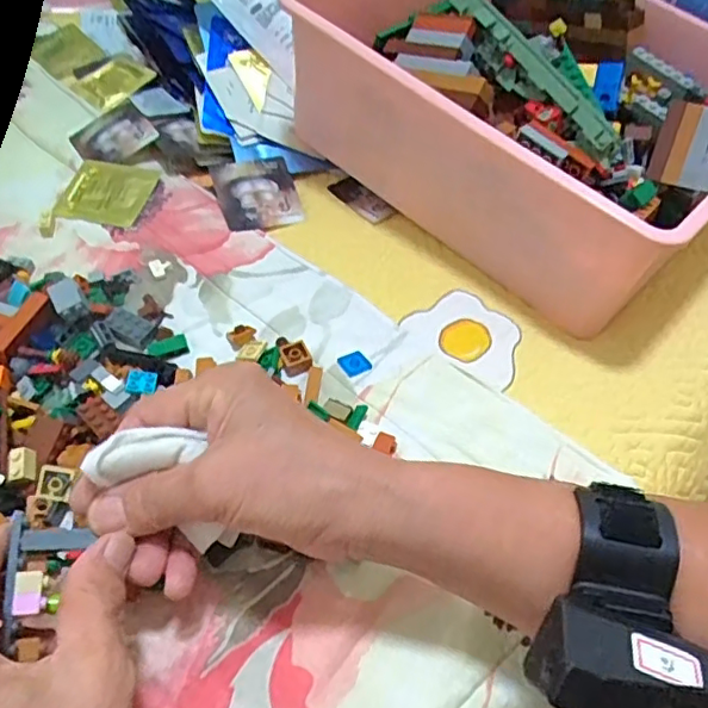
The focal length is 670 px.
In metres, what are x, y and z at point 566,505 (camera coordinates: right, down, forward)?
(0.082, 0.059, 0.259)

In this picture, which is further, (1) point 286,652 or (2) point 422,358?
(2) point 422,358

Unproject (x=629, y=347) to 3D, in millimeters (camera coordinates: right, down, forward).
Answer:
(180, -4, 437)

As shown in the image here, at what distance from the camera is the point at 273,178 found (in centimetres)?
51.4

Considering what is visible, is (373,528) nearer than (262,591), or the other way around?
(373,528)

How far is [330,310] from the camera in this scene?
435 millimetres

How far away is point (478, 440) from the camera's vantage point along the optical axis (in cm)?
37.1

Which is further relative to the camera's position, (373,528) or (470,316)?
(470,316)

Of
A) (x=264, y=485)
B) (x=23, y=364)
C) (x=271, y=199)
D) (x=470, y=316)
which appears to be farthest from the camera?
(x=271, y=199)

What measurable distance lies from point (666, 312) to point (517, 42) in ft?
0.672

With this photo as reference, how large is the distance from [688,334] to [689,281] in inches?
2.05

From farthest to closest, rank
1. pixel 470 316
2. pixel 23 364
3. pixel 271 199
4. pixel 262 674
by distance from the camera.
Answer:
pixel 271 199 → pixel 470 316 → pixel 23 364 → pixel 262 674

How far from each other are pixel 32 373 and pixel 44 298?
1.93 inches

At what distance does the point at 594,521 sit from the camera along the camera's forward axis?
25.5 centimetres

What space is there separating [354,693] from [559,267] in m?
0.269

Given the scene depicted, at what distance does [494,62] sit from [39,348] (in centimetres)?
34.0

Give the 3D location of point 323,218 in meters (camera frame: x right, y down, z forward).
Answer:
(-0.023, -0.101, 0.502)

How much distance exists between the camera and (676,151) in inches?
17.12

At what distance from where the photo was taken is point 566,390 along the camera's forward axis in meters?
0.403

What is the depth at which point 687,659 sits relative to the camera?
223mm

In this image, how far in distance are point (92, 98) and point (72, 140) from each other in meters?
0.069

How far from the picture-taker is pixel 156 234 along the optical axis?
1.568ft

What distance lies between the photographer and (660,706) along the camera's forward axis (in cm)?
21.4
